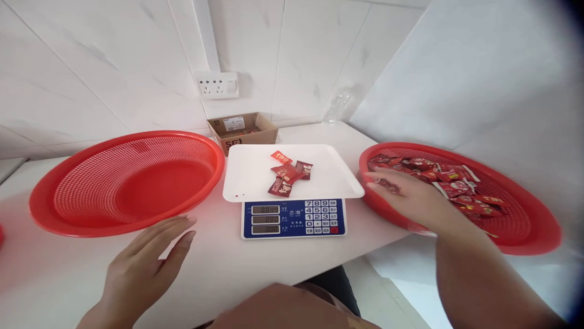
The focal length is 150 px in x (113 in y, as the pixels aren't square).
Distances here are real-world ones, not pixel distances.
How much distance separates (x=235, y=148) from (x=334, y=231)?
344 millimetres

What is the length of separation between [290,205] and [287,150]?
19.0 centimetres

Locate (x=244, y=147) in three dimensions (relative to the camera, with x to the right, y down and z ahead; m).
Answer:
(-0.127, -0.060, 0.377)

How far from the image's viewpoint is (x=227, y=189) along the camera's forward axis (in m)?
0.282

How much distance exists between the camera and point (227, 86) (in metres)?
0.401

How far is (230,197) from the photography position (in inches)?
10.84

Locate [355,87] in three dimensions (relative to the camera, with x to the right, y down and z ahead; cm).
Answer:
(23.6, -39.4, 62.7)

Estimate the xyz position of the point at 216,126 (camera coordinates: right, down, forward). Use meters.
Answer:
(-0.274, -0.187, 0.493)

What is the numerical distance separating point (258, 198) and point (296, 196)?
0.081 m

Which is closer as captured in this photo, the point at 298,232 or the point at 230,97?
the point at 298,232

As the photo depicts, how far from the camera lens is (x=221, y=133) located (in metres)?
0.536

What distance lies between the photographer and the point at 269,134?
0.490 metres

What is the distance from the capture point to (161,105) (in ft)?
1.242

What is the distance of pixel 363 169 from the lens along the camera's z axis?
393mm

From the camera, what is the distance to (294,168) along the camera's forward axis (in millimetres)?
333

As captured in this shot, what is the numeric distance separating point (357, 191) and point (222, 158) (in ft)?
1.057

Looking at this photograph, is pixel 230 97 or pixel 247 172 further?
pixel 230 97

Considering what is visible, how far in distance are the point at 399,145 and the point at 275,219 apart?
1.390 feet

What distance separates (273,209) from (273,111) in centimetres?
49.1

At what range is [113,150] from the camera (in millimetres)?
302
